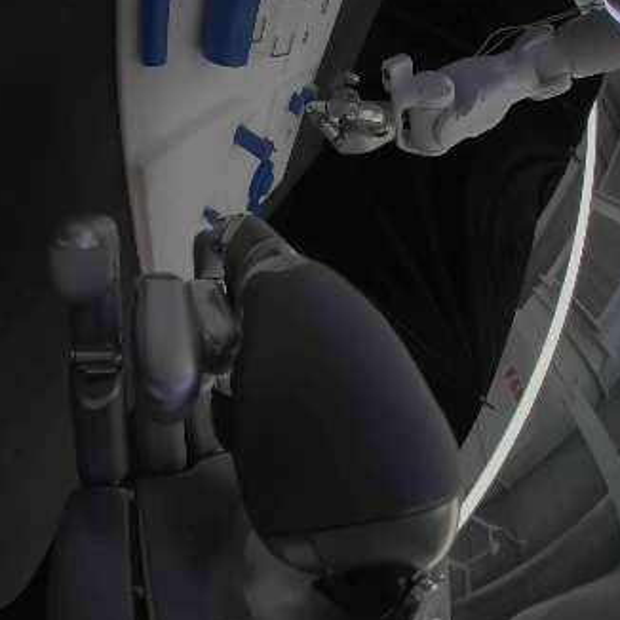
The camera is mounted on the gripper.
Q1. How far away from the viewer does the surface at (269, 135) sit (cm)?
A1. Its depth is about 32.4 centimeters.

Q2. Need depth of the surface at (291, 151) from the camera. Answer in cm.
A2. Somewhere near 50.4 centimeters.

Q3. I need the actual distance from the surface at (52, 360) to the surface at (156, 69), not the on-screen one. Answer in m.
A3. About 0.184 meters apart.

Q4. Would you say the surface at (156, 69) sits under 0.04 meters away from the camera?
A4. Nope

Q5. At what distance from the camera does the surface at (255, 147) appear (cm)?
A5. Estimated at 21.3 centimeters.

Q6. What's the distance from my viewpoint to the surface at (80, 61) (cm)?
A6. I'd estimate 6.7 centimeters.

